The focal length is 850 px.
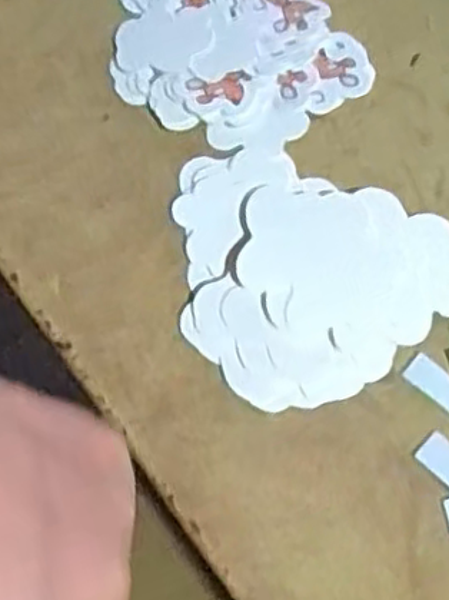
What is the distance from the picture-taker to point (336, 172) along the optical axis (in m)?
0.322

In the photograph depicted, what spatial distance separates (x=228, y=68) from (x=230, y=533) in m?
0.175

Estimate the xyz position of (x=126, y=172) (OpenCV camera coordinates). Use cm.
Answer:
(-3.8, -5.0, 33.2)

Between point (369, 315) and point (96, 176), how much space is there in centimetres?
12.0

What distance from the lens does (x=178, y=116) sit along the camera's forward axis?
335mm

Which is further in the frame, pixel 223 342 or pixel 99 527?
pixel 223 342

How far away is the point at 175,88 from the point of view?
0.338 m

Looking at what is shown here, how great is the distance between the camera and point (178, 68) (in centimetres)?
34.3

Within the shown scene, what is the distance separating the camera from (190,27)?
34.9 cm

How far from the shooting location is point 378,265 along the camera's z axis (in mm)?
300

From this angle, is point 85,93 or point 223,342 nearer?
point 223,342

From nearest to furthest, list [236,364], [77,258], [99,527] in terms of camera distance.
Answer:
[99,527]
[236,364]
[77,258]

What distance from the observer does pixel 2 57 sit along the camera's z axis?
1.208ft

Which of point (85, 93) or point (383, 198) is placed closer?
point (383, 198)

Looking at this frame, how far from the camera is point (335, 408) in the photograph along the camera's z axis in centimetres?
28.7

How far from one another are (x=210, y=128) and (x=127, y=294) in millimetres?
73

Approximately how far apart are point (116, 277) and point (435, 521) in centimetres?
13.8

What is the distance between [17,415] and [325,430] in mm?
103

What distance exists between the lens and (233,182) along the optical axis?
32.3cm

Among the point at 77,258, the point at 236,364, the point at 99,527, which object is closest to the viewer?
the point at 99,527

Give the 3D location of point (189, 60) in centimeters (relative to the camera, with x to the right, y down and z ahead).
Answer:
(-1.5, -9.7, 34.2)

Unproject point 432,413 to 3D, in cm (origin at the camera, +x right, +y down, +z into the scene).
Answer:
(6.9, 3.7, 28.3)
